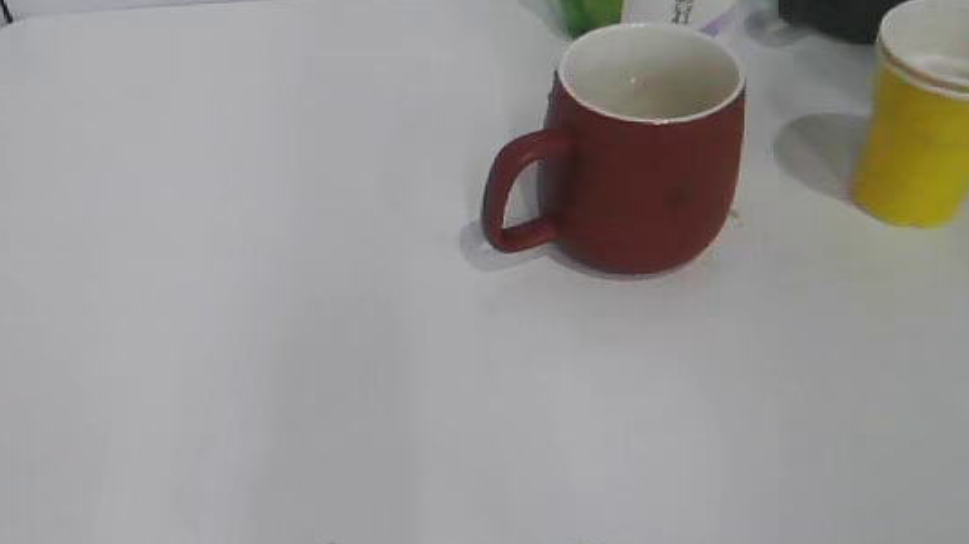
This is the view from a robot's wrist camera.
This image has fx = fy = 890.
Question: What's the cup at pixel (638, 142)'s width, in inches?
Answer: Approximately 3.3 in.

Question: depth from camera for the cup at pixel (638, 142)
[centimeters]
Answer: Close to 35.7 cm.

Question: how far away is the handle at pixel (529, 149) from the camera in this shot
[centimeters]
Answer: Estimated at 37.7 cm.

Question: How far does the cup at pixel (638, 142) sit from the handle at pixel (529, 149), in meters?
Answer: That's roughly 0.046 m.

